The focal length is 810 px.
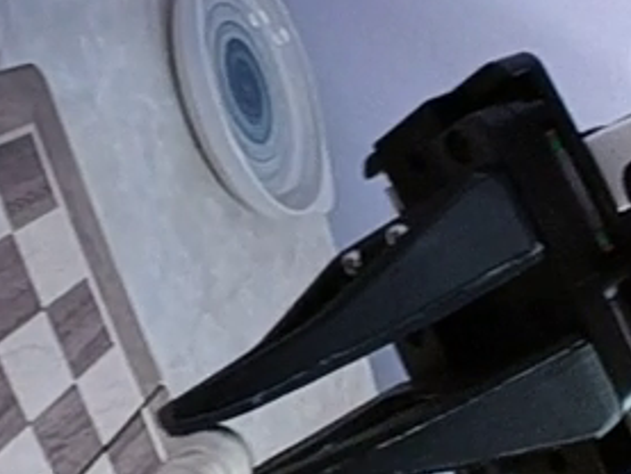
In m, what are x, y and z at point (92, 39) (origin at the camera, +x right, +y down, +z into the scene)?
(-0.111, -0.098, 0.383)

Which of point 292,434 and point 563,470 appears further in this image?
point 292,434

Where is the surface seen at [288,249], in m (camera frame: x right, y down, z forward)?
(-0.019, 0.009, 0.566)

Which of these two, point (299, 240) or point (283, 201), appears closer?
point (283, 201)

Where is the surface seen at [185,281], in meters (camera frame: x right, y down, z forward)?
(-0.068, 0.024, 0.423)

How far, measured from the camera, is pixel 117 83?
398 millimetres

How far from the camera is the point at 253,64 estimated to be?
0.554 metres

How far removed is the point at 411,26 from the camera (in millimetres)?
674

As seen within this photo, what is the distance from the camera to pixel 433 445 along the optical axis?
146 millimetres

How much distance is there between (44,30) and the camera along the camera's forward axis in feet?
1.131

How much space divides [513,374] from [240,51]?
0.425 meters

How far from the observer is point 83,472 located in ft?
0.901

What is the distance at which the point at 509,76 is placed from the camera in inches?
6.76

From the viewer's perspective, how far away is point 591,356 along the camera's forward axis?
151mm

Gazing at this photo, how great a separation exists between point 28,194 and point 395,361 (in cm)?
45.6

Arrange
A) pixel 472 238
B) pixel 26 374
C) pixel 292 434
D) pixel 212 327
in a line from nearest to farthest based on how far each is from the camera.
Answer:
pixel 472 238, pixel 26 374, pixel 212 327, pixel 292 434

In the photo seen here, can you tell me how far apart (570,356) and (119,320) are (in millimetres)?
208

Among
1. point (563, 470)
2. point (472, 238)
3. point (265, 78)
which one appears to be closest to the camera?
point (472, 238)

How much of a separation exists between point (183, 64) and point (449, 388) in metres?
0.340

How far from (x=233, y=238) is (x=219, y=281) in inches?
1.50

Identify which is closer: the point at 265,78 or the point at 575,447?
the point at 575,447

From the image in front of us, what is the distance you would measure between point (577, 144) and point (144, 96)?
11.80 inches

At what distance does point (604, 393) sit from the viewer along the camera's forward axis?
15.2 centimetres
